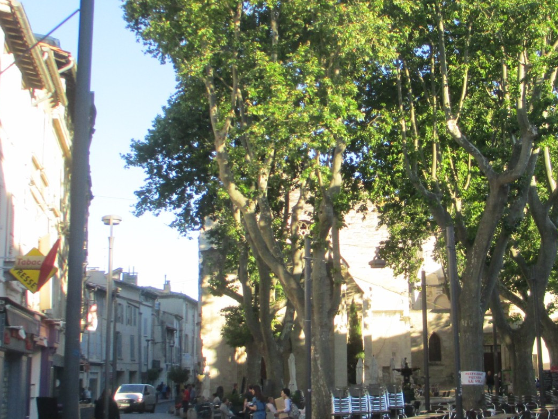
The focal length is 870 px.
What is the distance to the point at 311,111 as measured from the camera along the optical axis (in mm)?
19793

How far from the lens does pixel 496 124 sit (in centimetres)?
2328

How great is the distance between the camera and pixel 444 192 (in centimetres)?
2422

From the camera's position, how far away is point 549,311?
41230 mm

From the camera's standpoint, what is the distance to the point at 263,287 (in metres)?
30.0

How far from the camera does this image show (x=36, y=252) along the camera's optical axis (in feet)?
56.3

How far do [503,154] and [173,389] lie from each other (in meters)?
60.8

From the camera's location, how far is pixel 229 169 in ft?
74.8

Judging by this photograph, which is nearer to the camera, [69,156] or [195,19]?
[195,19]

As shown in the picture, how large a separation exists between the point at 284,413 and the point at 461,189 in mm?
7994

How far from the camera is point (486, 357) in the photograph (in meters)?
54.2

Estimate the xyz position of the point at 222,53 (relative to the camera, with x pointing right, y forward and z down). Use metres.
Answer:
(-1.37, 21.40, -3.79)

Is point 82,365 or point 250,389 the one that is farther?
point 82,365

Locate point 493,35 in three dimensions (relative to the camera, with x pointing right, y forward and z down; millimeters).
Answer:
(5066, 20115, -4108)

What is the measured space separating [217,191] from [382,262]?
13727 millimetres

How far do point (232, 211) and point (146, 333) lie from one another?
51.9m

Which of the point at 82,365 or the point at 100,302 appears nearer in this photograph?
the point at 82,365

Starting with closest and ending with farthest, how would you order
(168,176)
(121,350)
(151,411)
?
(168,176) → (151,411) → (121,350)

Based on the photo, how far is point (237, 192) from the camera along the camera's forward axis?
2257 centimetres

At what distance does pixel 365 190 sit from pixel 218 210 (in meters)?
5.69

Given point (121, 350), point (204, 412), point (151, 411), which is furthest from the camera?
point (121, 350)

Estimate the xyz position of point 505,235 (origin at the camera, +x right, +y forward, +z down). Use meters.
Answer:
(6.25, 23.58, 0.73)

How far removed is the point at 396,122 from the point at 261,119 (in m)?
4.63
